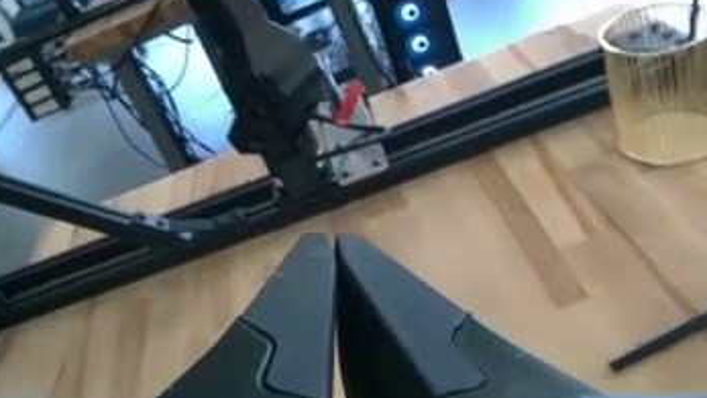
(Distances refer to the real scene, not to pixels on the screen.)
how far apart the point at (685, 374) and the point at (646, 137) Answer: approx 0.205 metres
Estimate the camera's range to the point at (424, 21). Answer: The depth is 2.176 metres.
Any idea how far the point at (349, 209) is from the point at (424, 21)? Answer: About 1.659 metres, straight-line.
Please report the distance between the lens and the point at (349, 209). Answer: 0.644 metres.
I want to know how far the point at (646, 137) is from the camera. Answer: Approximately 0.546 metres.
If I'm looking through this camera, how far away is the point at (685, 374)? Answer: I'd estimate 0.412 metres.
